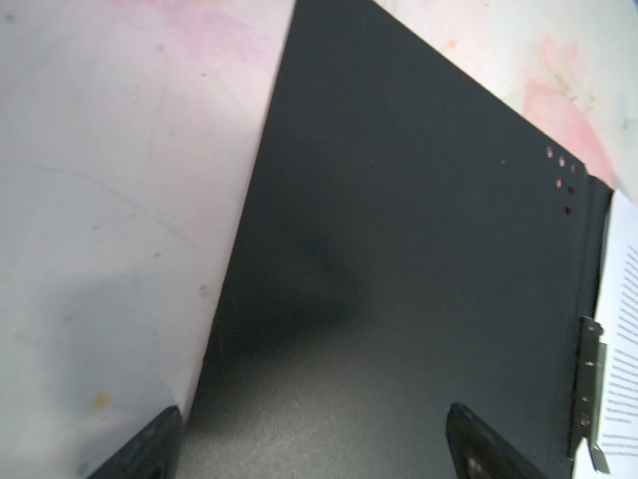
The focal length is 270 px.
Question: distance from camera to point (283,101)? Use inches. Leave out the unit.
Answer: 4.7

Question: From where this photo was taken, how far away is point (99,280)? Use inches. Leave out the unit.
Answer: 3.4

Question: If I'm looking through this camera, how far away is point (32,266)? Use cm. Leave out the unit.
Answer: 8.1

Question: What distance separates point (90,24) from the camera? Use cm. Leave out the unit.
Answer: 9.3

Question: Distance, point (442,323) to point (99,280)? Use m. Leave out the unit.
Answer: 0.160

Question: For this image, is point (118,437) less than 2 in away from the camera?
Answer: No.

